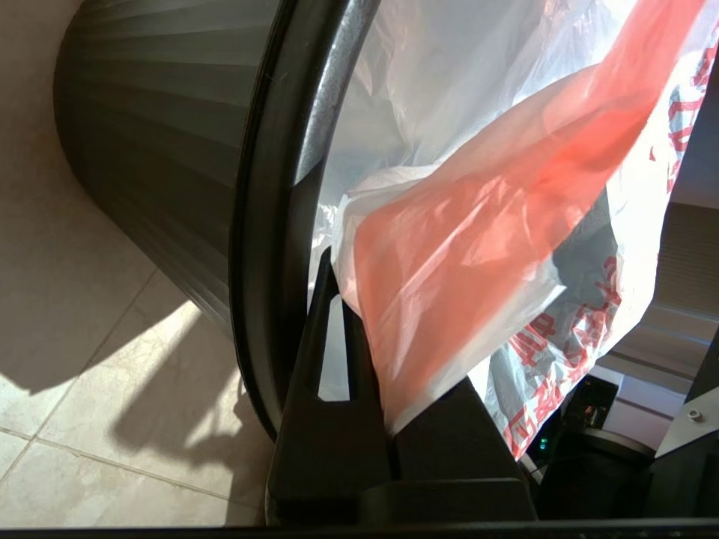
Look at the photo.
The distance from the camera to the point at [85, 26] is 0.244 metres.
Comparing how far the point at [165, 510] and the point at [158, 281] are from the camera, the nearer is the point at [158, 281].
Depth-wise, of the point at [5, 161] and the point at [81, 513], the nearer is the point at [5, 161].
